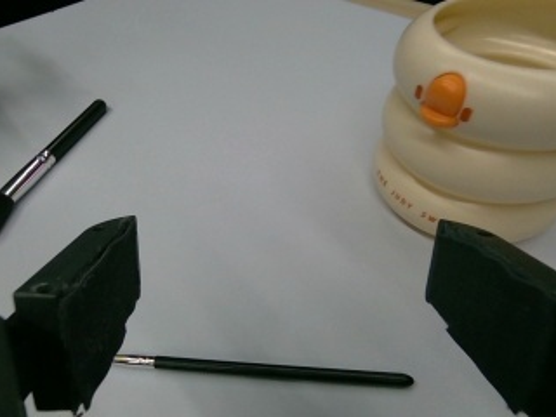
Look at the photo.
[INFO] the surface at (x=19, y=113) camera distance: 325 mm
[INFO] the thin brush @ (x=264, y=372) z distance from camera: 170 mm
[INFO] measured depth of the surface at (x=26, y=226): 235 mm
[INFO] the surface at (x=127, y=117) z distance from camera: 313 mm
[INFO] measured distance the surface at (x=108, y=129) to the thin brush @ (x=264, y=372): 236 mm
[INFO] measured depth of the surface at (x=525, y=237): 202 mm
